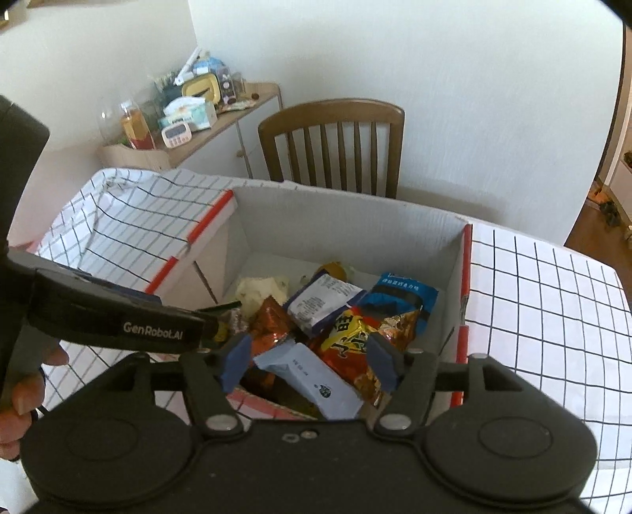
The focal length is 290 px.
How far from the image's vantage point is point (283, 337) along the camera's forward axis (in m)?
0.266

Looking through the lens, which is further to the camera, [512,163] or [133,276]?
[512,163]

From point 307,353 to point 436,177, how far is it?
3.373 ft

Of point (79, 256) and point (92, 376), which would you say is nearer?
point (92, 376)

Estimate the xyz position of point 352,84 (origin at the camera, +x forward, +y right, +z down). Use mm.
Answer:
(885, 152, -654)

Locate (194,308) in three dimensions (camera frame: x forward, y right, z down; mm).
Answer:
(318, -133, 44)

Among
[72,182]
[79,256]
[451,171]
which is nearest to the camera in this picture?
[79,256]

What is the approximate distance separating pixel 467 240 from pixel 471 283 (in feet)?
0.387

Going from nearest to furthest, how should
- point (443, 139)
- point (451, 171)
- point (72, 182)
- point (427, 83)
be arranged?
point (72, 182) → point (427, 83) → point (443, 139) → point (451, 171)

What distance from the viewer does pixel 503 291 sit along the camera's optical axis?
1.057 ft

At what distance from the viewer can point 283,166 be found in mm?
902

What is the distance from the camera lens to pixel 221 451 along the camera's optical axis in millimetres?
47

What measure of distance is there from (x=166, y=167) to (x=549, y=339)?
0.811 m

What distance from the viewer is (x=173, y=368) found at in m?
0.081

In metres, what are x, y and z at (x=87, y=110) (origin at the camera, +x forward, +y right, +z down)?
(0.590, -0.662, -0.473)

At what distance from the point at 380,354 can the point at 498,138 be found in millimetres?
1063

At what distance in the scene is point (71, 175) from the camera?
61.4 centimetres

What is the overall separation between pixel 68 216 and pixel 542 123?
1.453 m

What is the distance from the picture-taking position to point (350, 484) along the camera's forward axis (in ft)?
0.133

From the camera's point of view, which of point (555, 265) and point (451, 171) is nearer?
point (555, 265)

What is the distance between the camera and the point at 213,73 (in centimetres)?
83.8

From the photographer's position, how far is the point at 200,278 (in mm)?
321

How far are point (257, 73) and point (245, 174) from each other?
45.6 centimetres
